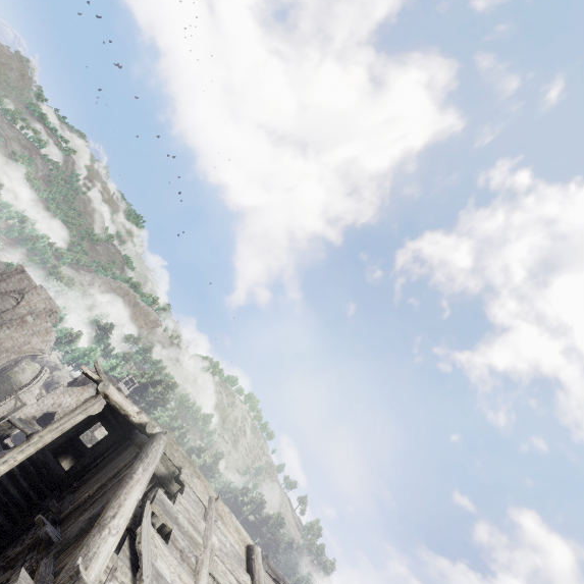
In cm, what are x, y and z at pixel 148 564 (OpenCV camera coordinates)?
(-273, 516, 621)

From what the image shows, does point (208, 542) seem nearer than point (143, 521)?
No

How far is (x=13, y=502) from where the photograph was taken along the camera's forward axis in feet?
37.0

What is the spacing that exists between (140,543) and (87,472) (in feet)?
26.6

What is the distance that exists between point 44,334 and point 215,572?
35.7m

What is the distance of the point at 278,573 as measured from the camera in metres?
27.1

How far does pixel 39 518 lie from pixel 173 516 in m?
2.84

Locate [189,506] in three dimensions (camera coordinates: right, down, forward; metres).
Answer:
(-2.81, 5.82, 8.90)

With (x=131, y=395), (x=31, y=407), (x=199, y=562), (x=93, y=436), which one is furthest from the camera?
(x=131, y=395)

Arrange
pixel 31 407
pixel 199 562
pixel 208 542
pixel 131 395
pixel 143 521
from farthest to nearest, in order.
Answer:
pixel 131 395 > pixel 31 407 > pixel 208 542 > pixel 199 562 > pixel 143 521

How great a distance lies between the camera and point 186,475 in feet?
32.1

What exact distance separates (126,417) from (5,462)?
9.27 ft

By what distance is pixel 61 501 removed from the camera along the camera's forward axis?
33.0 ft

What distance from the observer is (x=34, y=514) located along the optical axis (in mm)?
10708

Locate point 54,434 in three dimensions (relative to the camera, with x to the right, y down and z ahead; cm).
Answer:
(-649, 390, 887)

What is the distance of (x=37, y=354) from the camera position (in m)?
33.6

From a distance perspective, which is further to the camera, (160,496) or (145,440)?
(145,440)

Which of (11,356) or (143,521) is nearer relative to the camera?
(143,521)

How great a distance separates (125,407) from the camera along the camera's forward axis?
992 cm

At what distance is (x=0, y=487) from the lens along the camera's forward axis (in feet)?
36.8

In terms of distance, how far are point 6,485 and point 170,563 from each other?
744cm

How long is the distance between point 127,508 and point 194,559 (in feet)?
7.89

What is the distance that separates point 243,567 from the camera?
372 inches
